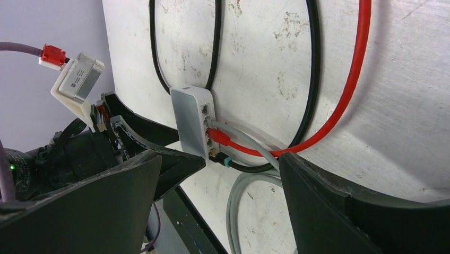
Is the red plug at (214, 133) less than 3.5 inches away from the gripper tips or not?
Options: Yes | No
No
